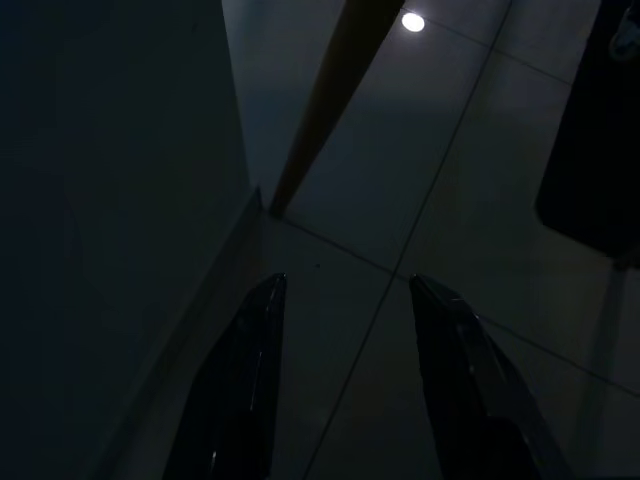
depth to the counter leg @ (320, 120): 50.7 cm
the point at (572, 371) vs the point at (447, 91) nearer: the point at (572, 371)
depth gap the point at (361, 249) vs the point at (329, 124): 26.8 cm
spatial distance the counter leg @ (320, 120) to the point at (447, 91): 50.7 cm
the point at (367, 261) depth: 77.6 cm
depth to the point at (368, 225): 79.9 cm
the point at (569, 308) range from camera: 80.1 cm
